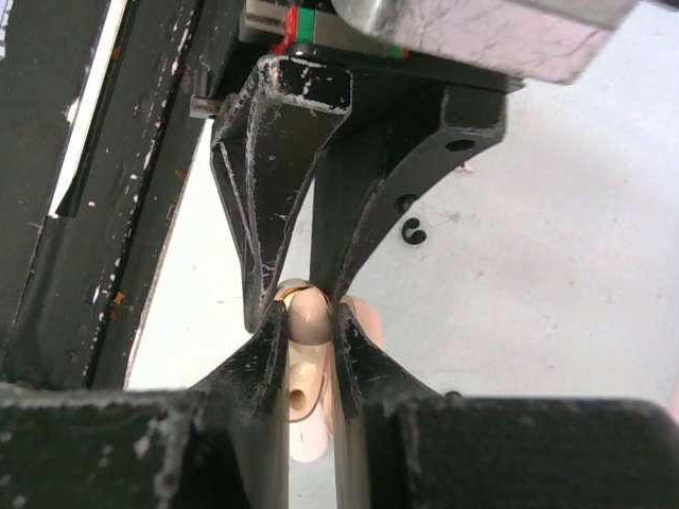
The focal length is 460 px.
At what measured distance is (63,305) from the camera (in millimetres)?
347

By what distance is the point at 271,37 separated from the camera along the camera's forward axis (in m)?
0.11

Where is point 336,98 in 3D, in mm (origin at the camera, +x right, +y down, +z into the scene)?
(-1, -36, 105)

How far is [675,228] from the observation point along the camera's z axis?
2.038ft

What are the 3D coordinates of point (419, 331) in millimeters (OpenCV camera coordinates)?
(83, 81, 485)

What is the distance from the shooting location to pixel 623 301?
1.970ft

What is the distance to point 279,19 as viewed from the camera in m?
0.11

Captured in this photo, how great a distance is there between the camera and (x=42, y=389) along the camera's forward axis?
1.144ft

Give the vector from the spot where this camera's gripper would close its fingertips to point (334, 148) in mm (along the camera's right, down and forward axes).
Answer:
(7, -60, 32)

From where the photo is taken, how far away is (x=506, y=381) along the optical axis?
54.0 centimetres

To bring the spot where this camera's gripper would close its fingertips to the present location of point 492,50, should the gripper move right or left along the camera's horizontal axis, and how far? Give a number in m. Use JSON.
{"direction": "right", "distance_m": 0.033}

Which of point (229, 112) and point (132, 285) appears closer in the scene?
point (229, 112)

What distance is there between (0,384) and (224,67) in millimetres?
338

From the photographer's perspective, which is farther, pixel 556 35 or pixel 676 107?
pixel 676 107

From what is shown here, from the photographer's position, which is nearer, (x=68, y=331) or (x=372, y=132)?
(x=372, y=132)

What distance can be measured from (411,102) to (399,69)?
2.0 cm

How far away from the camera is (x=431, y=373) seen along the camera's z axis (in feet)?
1.63

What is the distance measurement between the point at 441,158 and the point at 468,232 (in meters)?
0.38

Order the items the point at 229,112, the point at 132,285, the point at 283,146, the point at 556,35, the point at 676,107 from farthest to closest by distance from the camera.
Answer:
the point at 676,107, the point at 132,285, the point at 229,112, the point at 283,146, the point at 556,35

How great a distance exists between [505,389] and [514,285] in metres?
0.12

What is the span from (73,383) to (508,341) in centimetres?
44.6

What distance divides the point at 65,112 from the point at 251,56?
27.8 cm

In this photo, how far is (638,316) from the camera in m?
0.61

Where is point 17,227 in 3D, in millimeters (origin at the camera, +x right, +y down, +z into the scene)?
(-244, -21, 329)

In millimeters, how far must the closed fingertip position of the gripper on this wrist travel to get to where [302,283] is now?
27

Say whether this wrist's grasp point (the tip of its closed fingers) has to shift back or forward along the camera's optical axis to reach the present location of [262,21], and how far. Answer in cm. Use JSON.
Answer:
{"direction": "back", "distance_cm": 4.3}

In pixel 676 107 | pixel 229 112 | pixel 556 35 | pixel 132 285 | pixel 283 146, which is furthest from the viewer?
pixel 676 107
